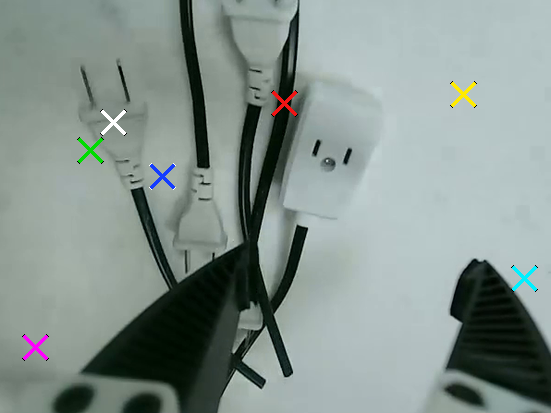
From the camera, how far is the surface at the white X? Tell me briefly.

Estimated at 17.8 cm.

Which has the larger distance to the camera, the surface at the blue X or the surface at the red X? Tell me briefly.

I'd go with the surface at the blue X.

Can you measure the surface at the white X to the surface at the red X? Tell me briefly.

I'd say 7.4 cm.

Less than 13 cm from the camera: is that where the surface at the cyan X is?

No

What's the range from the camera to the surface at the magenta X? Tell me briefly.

I'd estimate 24.8 cm.

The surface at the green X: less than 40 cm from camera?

Yes

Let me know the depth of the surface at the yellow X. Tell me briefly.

Close to 16.5 cm.

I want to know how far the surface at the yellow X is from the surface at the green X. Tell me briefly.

Approximately 15.8 cm.

